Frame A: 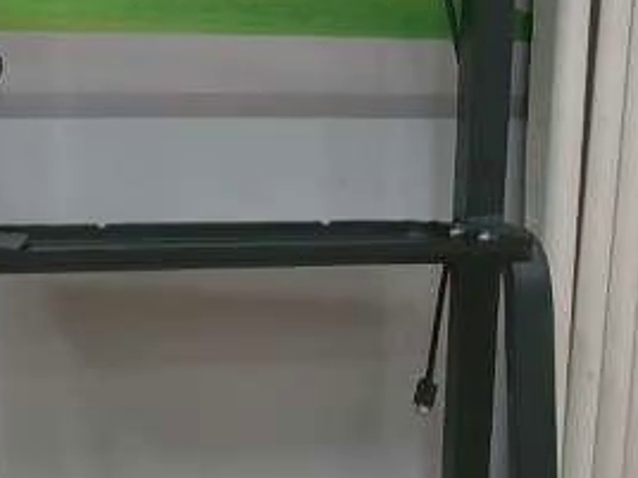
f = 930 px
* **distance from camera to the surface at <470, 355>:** 0.96 m.
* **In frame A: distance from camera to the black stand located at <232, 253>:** 0.74 m.
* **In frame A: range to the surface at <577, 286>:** 1.00 m.
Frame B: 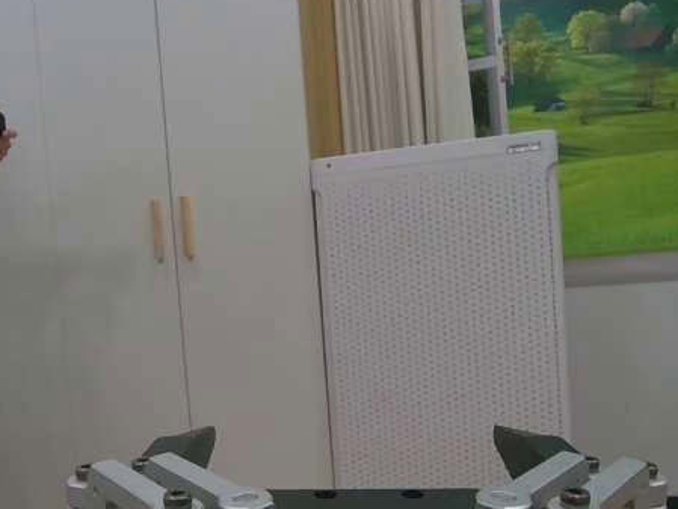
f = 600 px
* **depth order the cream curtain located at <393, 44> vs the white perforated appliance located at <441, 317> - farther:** The cream curtain.
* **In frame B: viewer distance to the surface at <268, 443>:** 1.49 m.
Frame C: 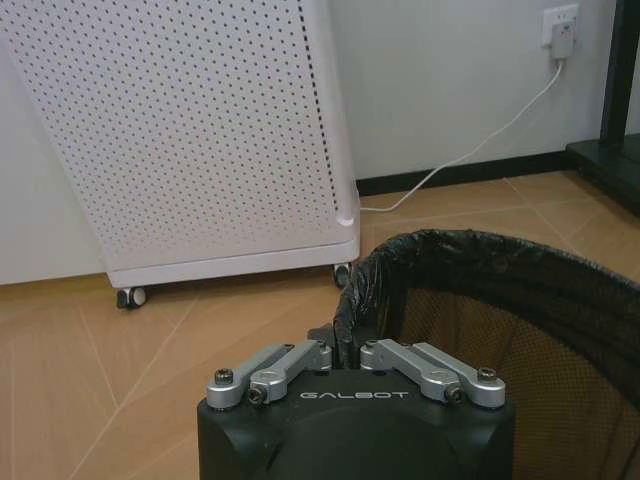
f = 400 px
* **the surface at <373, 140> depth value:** 1.20 m.
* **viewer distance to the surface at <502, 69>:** 1.07 m.
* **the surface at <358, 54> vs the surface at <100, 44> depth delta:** 0.45 m.
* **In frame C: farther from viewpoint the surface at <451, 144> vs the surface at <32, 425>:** The surface at <451, 144>.
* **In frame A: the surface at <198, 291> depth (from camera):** 1.02 m.
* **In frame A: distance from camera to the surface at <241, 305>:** 1.04 m.
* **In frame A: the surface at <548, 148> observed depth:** 1.00 m.
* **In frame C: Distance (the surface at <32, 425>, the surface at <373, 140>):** 1.05 m.
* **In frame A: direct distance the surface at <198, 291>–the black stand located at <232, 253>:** 0.29 m.
